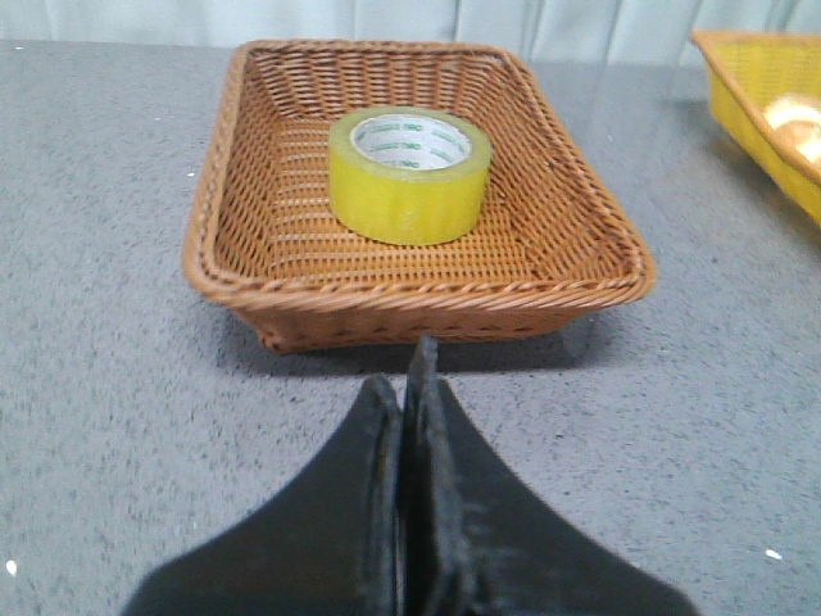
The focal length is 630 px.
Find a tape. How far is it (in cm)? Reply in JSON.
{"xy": [398, 148], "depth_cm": 46.1}
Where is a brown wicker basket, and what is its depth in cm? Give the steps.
Pixel: (554, 253)
Opposite edges: (195, 198), (605, 187)
Apparent size = sqrt((605 - 195)^2 + (198 - 187)^2) = 410 px
Real size ≈ 24.3 cm
Distance from the camera = focal length * real size / apparent size = 630 * 24.3 / 410 = 37.3 cm
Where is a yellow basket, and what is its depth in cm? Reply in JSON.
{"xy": [757, 67], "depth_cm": 62.3}
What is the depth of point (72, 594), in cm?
24.3
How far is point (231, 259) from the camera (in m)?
0.35
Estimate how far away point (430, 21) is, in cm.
70.4
